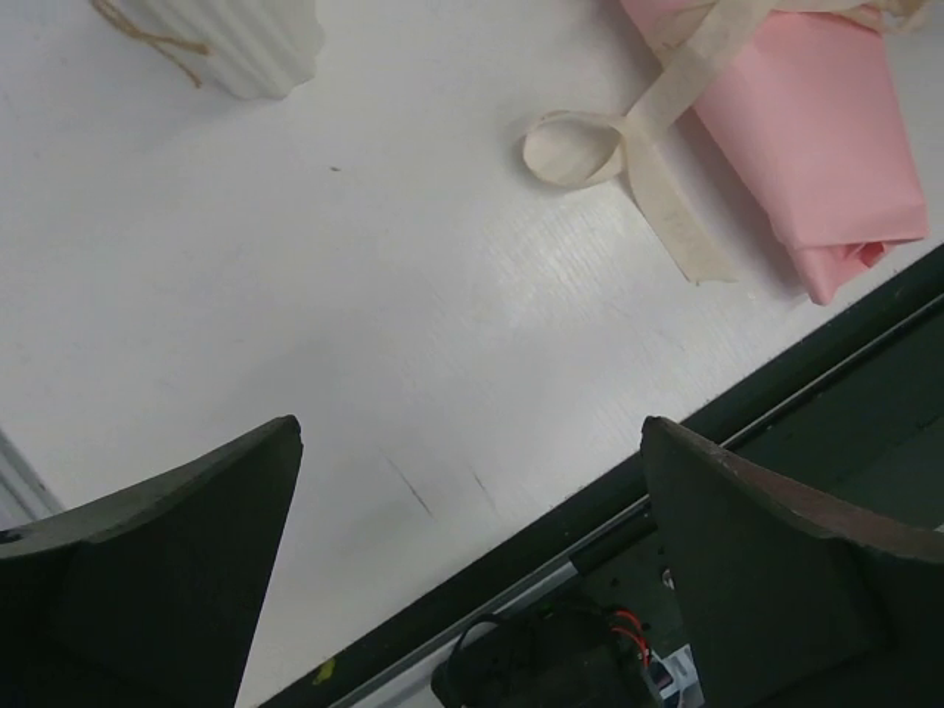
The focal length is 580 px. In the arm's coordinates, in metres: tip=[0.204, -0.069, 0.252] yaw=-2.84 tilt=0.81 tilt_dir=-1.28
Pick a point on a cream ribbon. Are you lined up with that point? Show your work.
Cream ribbon: pixel (699, 37)
Going straight down, the gripper lands at: (469, 363)
Offset right in the picture ~ 0.126 m
Offset up in the picture ~ 0.182 m
Picture right, in the arm's axes = (cos(yaw), sin(yaw)) = (cos(-2.84), sin(-2.84)) = (-0.955, -0.297)
Picture up, in the arm's axes = (-sin(yaw), cos(yaw)) = (0.297, -0.955)
Move = offset right * picture right + offset up * picture up = 0.126 * (-0.955, -0.297) + 0.182 * (0.297, -0.955) = (-0.066, -0.211) m
New position = tip + move = (0.204, -0.069) + (-0.066, -0.211) = (0.138, -0.280) m
Length of the move = sqrt((-0.066)**2 + (-0.211)**2) = 0.221 m
Lined up (within 0.02 m)? 0.221 >= 0.02, so no
